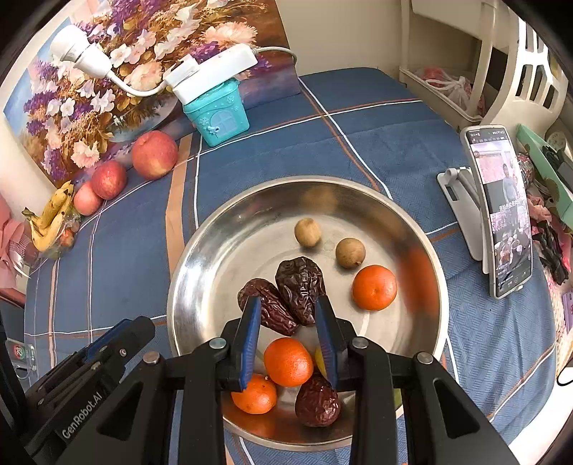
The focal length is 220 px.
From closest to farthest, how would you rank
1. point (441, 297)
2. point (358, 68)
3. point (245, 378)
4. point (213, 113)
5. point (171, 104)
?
point (245, 378) → point (441, 297) → point (213, 113) → point (171, 104) → point (358, 68)

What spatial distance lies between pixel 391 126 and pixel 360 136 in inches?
2.14

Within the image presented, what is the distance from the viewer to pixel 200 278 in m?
0.193

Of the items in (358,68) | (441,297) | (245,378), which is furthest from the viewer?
(358,68)

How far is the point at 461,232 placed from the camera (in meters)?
0.171

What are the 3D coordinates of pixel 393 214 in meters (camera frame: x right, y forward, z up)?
(0.089, 0.164, 0.026)

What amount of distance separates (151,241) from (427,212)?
1.042 ft

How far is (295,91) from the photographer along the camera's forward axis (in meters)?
0.308

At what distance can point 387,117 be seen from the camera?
25.2cm

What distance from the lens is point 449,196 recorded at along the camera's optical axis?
0.187 meters

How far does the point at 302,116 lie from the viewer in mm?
280

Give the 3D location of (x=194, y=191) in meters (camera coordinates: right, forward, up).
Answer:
(-0.114, 0.251, 0.068)

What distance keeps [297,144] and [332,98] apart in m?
0.133

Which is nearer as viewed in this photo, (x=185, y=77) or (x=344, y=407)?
(x=344, y=407)

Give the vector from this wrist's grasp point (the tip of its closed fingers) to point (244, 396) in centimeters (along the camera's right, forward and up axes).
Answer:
(-3.1, 0.1, -7.4)

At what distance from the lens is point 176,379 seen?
62 mm

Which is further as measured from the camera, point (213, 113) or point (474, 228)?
point (213, 113)

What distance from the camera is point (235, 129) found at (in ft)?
0.923

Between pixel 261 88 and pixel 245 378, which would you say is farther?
pixel 261 88

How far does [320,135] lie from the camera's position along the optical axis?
0.836ft

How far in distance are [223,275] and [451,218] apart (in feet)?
0.786

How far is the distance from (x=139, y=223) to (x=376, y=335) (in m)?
0.313

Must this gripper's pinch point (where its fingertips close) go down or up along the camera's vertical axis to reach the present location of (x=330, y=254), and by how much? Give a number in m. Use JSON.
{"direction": "up", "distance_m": 0.028}

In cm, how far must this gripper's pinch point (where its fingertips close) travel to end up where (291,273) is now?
3.6

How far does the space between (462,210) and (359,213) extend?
0.406 ft

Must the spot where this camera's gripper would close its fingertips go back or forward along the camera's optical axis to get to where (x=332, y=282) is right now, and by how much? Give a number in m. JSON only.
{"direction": "forward", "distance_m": 0.055}

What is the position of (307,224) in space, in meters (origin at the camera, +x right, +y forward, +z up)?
(0.019, 0.189, 0.018)
